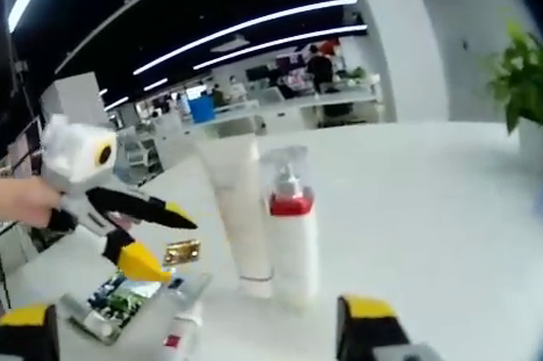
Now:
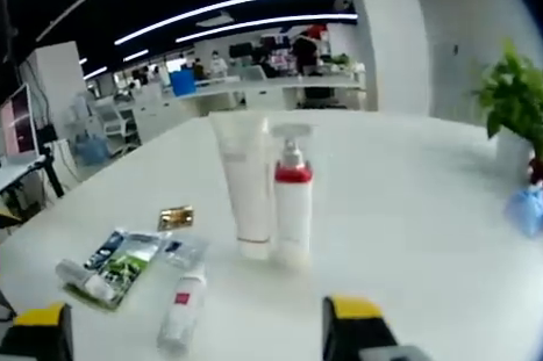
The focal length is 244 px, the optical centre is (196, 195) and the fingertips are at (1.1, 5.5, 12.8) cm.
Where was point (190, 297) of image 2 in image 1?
[181, 340]
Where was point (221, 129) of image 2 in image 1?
[208, 159]
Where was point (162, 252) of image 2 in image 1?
[164, 288]
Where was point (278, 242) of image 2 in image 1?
[280, 279]
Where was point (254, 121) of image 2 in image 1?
[241, 148]
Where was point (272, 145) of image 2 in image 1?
[264, 174]
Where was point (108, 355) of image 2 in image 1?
out of view
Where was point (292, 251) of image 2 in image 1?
[294, 288]
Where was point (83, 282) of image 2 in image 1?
[82, 317]
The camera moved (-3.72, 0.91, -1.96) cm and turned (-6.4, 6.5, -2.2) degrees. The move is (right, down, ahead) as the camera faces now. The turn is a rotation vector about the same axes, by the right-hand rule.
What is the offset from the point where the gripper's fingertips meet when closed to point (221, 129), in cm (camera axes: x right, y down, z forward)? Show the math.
Same point in image 1: (208, 159)
Lens distortion: small
With the camera's turn undone = (208, 159) rotated by (6.4, -6.5, 2.2) degrees = (182, 130)
Parallax in x = 182 - 221 = -39 px
Pixels from centre = 182 - 196 = -14 px
Depth = (focal length × move right - pixels from centre × move ahead) / parallax = (244 × (-3.72) - (-14) × (-1.96)) / (-39) = (-907.68 - 27.44) / (-39) = -935.12 / (-39) = 24.0 cm
Right of the camera ≈ 2.6 cm
Down from the camera ≈ -6.8 cm
Offset = (right, down, depth) - fingertips = (2.6, -6.8, 24.0) - (1.1, 5.5, 12.8) = (1.5, -12.3, 11.2) cm
Would closing now pinch that exact spot? no
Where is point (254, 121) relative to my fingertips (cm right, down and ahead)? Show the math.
Same point in image 1: (241, 148)
Lens distortion: small
With the camera's turn undone = (241, 148) rotated by (6.4, -6.5, 2.2) degrees = (216, 121)
Parallax in x = 216 - 254 = -38 px
Pixels from centre = 216 - 196 = 20 px
Depth = (focal length × move right - pixels from centre × move ahead) / parallax = (244 × (-3.72) - 20 × (-1.96)) / (-38) = (-907.68 - (-39.2)) / (-38) = -868.48 / (-38) = 22.9 cm
Right of the camera ≈ 5.7 cm
Down from the camera ≈ -7.4 cm
Offset = (right, down, depth) - fingertips = (5.7, -7.4, 22.9) - (1.1, 5.5, 12.8) = (4.6, -12.9, 10.1) cm
Would closing now pinch that exact spot? no
